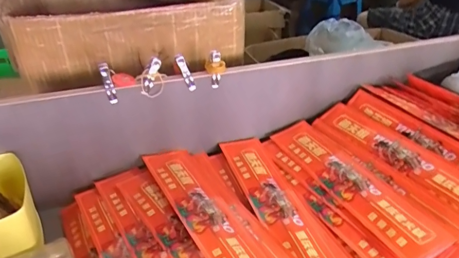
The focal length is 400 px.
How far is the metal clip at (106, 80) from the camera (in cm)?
60.3
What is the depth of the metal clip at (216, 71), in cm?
64.5
